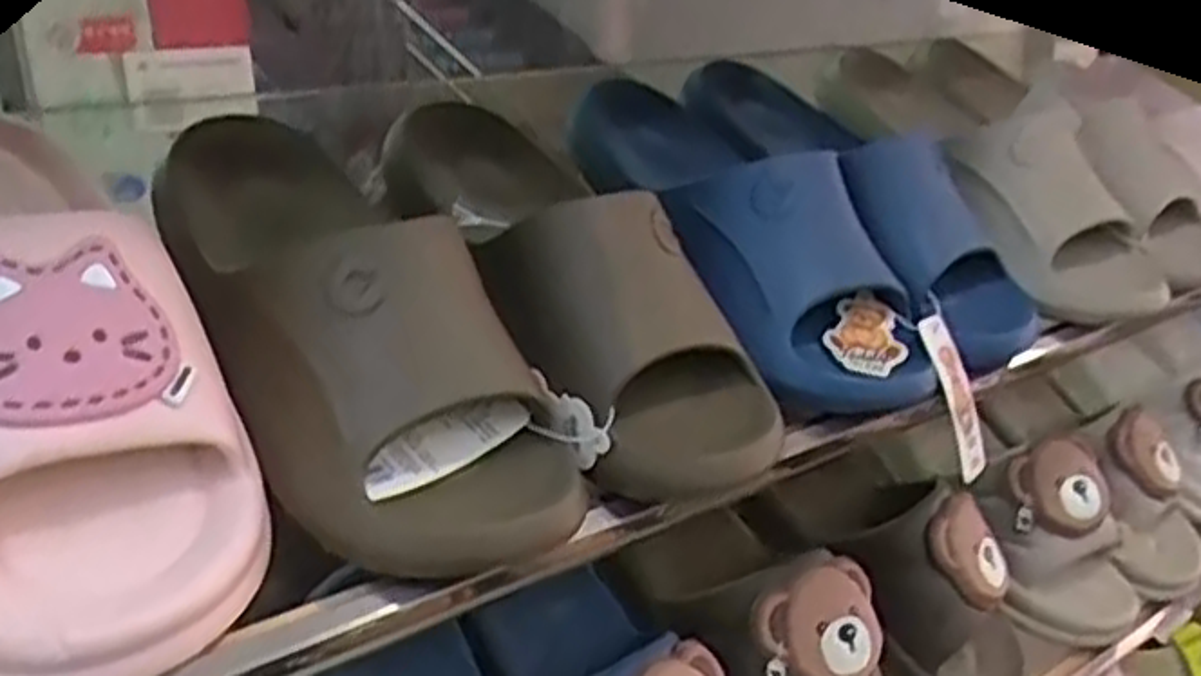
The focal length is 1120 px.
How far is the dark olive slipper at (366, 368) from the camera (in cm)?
45.0
